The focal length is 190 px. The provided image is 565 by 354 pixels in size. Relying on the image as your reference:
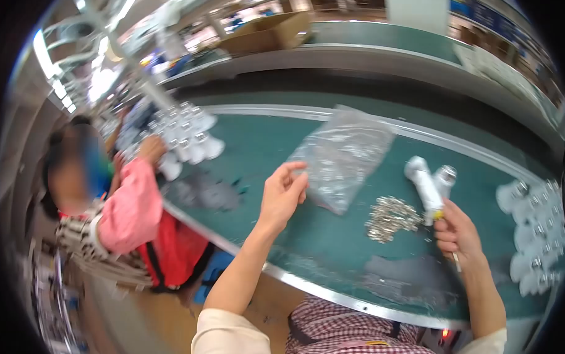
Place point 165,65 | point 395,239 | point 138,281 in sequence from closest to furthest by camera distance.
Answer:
point 395,239 < point 138,281 < point 165,65

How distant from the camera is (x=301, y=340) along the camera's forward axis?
0.289 m

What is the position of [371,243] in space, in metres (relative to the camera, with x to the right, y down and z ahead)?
(0.158, 0.118, 0.297)

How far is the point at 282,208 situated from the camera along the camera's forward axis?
27.3 centimetres

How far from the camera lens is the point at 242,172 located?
1.559ft

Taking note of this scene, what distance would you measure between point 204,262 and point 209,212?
32.7 cm

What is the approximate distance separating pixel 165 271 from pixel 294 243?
54.2cm

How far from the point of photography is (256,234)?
27.2cm

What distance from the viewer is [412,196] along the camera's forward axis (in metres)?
0.299

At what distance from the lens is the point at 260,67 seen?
82.1 centimetres

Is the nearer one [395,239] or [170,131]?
[395,239]

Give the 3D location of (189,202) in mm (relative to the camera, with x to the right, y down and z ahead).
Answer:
(-266, 71, 494)

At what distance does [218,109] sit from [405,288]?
27.56 inches

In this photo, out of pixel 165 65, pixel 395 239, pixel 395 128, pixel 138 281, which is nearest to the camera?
pixel 395 239

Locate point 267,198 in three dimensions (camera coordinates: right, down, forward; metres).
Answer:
(-0.022, 0.033, 0.285)

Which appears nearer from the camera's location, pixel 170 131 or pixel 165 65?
pixel 170 131

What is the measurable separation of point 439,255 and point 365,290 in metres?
0.156

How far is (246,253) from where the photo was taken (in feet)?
0.871

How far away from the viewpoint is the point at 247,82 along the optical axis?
1.053 metres

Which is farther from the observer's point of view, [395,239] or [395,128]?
[395,128]

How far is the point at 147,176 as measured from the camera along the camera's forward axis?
1.197 ft

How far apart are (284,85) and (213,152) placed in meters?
0.757

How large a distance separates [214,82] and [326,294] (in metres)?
1.306
